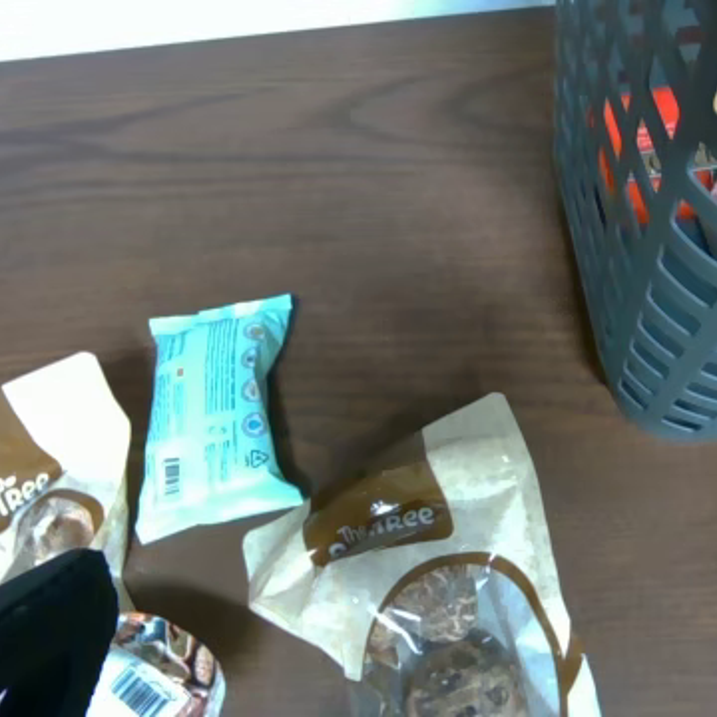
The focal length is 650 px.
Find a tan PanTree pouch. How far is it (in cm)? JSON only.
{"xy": [403, 568], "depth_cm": 28.4}
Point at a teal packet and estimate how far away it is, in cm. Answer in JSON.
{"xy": [212, 475], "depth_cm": 32.3}
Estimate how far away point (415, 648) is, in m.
0.28
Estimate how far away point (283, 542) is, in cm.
32.1
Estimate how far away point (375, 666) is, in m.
0.27
